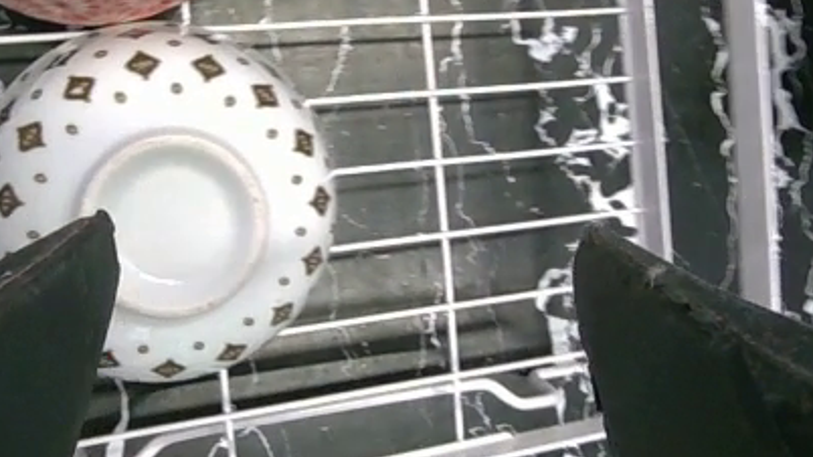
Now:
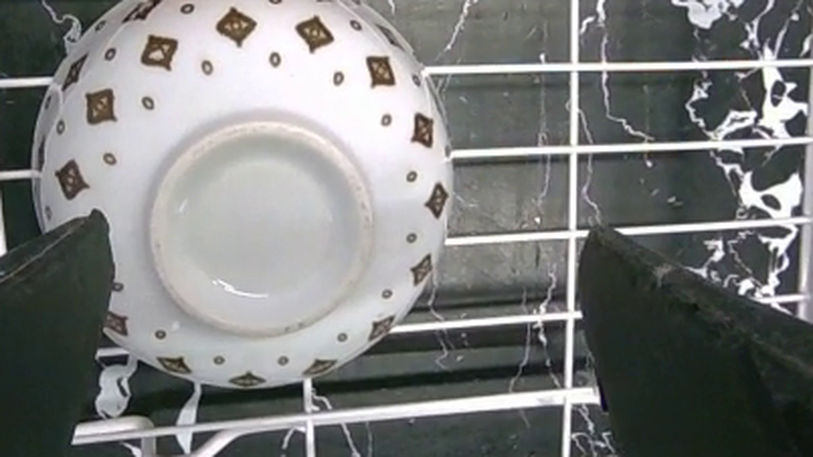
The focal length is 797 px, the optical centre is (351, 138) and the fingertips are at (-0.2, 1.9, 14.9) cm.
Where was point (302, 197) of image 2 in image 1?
[205, 197]
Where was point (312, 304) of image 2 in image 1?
[219, 286]
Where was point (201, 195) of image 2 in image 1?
[120, 201]
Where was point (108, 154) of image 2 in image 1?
[38, 174]
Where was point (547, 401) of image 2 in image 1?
[440, 390]
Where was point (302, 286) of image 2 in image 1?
[210, 271]
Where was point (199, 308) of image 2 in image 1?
[123, 296]
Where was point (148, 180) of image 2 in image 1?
[75, 191]
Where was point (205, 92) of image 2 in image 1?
[119, 116]
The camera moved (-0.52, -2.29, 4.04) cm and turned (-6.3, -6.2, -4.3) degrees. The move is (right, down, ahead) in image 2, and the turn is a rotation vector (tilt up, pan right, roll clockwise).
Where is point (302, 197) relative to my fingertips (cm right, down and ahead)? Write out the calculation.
Same point in image 1: (205, 197)
Lens distortion: small
With the camera's turn undone = (205, 197) rotated by (6.3, 6.2, 4.3) degrees = (292, 101)
Shift in y = 101 - 197 = -96 px
Pixels from centre = 101 - 138 = -37 px
Depth = (focal length * move down - pixels from centre * move ahead) / shift = (797 * (-2.29) - (-37) * 4.04) / (-96) = (-1825.13 - (-149.48)) / (-96) = -1675.65 / (-96) = 17.5 cm
Right of the camera = (x - centre x) * depth / focal length = (302 - 351) * 17.5 / 797 = -1.1 cm
Down from the camera = (y - centre y) * depth / focal length = (197 - 138) * 17.5 / 797 = 1.3 cm
From the fingertips = (right, down, depth) - fingertips = (-1.1, 1.3, 17.5) - (-0.2, 1.9, 14.9) = (-0.9, -0.6, 2.6) cm
If I closed now, would that point be between the fingertips? no
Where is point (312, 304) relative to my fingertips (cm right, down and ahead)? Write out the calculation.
Same point in image 1: (219, 286)
Lens distortion: small
With the camera's turn undone = (219, 286) rotated by (6.3, 6.2, 4.3) degrees = (300, 189)
Shift in y = 189 - 304 = -115 px
Pixels from centre = 189 - 138 = 51 px
Depth = (focal length * move down - pixels from centre * move ahead) / shift = (797 * (-2.29) - 51 * 4.04) / (-115) = (-1825.13 - 206.04) / (-115) = -2031.17 / (-115) = 17.7 cm
Right of the camera = (x - centre x) * depth / focal length = (312 - 351) * 17.7 / 797 = -0.9 cm
Down from the camera = (y - centre y) * depth / focal length = (304 - 138) * 17.7 / 797 = 3.7 cm
From the fingertips = (right, down, depth) - fingertips = (-0.9, 3.7, 17.7) - (-0.2, 1.9, 14.9) = (-0.7, 1.8, 2.8) cm
If I closed now, would that point be between the fingertips? no
